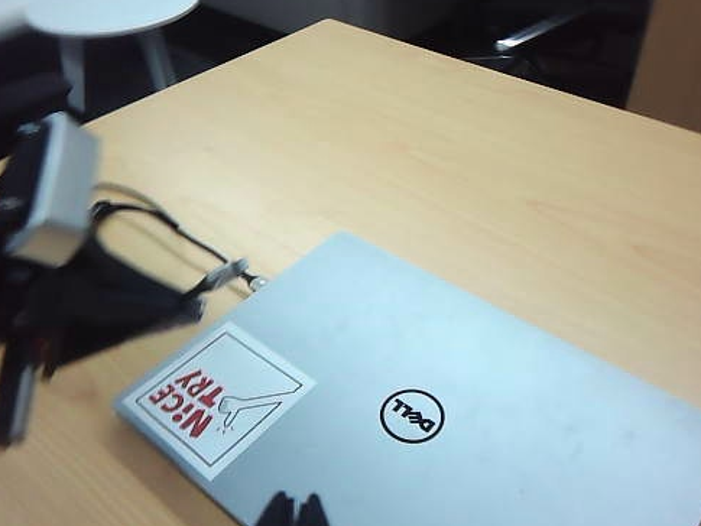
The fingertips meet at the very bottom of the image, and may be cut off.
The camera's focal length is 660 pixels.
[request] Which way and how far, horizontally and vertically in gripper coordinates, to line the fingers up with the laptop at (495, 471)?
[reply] 8.2 centimeters to the right, then 21.8 centimeters down.
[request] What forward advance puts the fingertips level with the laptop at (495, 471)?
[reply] 20.2 centimeters.
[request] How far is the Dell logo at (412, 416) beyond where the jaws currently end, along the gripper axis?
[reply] 23.9 centimeters.
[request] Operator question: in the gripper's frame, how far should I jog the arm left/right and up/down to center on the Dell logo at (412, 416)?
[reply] 3.6 centimeters to the right, then 21.3 centimeters down.
